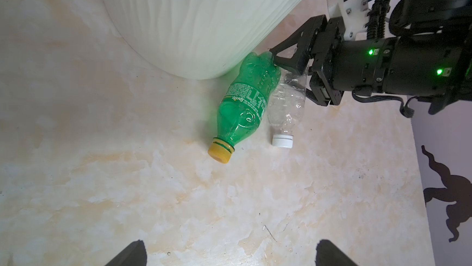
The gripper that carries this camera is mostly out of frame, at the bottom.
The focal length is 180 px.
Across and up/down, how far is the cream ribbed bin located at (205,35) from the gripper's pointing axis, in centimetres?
2.1 cm left, 10.0 cm up

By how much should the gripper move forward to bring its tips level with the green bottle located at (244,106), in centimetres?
About 16.5 cm

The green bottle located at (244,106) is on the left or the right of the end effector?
Right

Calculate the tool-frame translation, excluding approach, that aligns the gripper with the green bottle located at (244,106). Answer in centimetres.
2.2 cm right, 2.9 cm up

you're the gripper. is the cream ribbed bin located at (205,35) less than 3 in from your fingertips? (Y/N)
N

